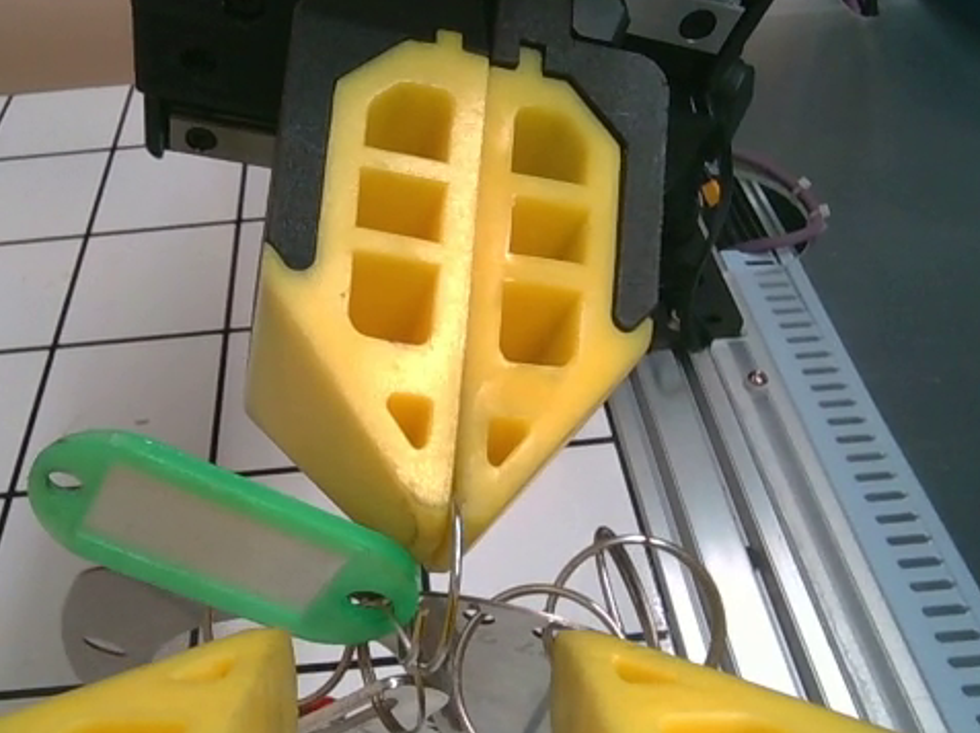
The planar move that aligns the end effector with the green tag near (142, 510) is 3.2 centimeters to the left and 1.8 centimeters up.
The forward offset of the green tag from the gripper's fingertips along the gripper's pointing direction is 0.6 centimeters.
